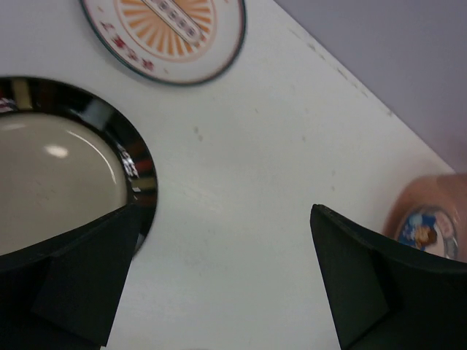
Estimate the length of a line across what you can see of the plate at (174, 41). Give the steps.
Real size ≈ 17.8 cm
Opposite edges: (103, 42), (242, 42)
Apparent size = 242 − 103 = 139 px
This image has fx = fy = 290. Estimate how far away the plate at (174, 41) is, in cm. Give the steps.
Distance from the camera = focal length × real size / apparent size = 290 × 17.8 / 139 = 37.1 cm
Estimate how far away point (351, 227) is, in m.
0.11
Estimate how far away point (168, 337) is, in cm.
35.8
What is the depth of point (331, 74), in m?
0.48
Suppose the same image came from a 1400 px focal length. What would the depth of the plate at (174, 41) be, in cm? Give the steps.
Distance from the camera = focal length × real size / apparent size = 1400 × 17.8 / 139 = 179.3 cm
